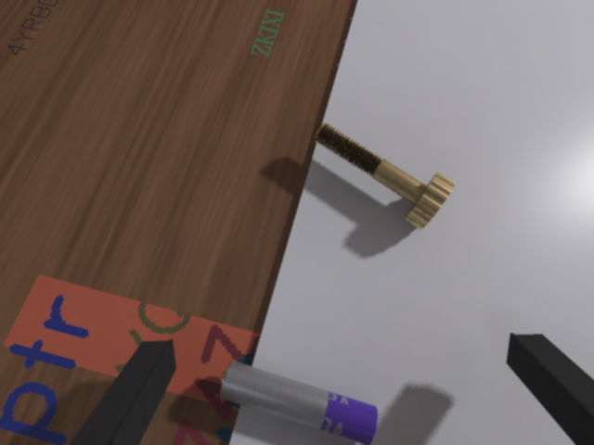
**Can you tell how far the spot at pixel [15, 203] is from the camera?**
About 0.136m from the camera.

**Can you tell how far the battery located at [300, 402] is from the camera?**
About 0.106m from the camera.

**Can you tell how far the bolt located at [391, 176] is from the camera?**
About 0.129m from the camera.

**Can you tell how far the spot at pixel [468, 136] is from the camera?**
About 0.151m from the camera.

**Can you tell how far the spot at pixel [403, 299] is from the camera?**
About 0.127m from the camera.

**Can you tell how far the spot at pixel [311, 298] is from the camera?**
About 0.126m from the camera.

